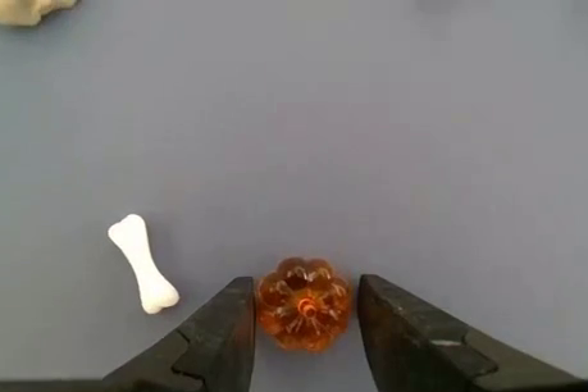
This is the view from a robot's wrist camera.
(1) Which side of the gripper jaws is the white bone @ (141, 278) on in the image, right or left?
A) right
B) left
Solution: B
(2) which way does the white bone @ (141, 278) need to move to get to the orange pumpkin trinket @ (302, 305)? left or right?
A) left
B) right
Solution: B
